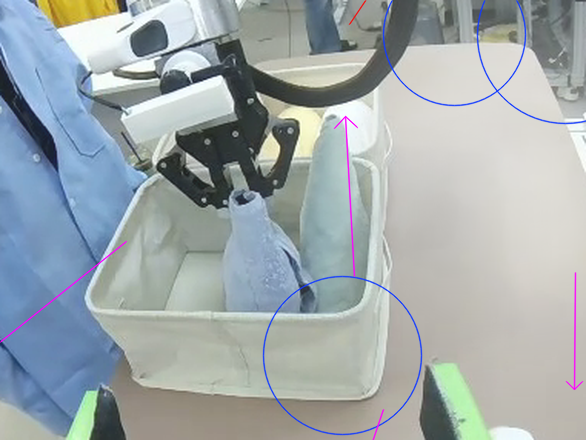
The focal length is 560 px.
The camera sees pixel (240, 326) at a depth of 48.2 cm.
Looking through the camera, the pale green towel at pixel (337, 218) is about 54.6 cm away.
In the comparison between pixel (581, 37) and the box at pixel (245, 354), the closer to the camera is the box at pixel (245, 354).
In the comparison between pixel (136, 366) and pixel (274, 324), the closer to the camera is pixel (274, 324).
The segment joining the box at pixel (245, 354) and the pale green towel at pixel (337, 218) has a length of 15.9 cm.
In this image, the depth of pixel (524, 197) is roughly 71.8 cm.
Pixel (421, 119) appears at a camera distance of 89.3 cm.
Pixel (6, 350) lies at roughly 68.2 cm from the camera.
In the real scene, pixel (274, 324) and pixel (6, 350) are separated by 43.9 cm, point to point.
